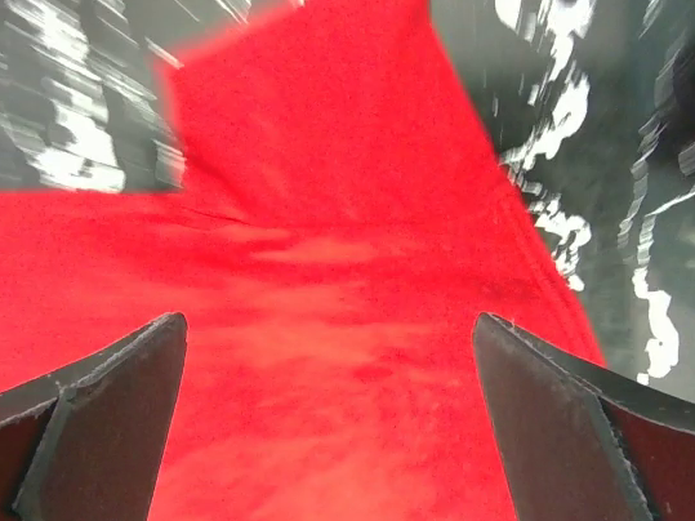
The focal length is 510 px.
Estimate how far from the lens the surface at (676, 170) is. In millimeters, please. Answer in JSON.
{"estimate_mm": 285}
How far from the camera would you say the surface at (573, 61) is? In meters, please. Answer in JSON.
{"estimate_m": 0.29}
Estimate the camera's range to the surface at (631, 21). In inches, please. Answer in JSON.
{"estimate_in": 11}
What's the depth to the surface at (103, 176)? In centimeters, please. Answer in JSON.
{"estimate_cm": 35}
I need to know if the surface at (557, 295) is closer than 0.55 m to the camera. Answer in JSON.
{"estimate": true}
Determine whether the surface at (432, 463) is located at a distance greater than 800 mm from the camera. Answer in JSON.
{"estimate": false}
